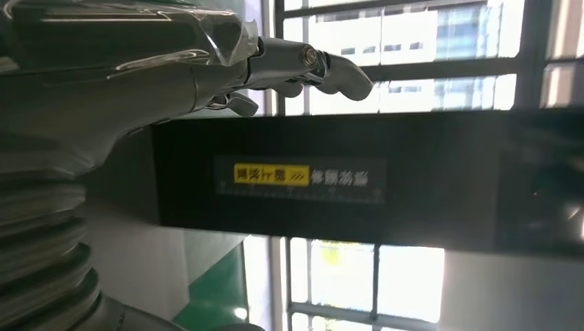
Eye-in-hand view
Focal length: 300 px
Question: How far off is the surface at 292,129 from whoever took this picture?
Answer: Around 0.270 meters.

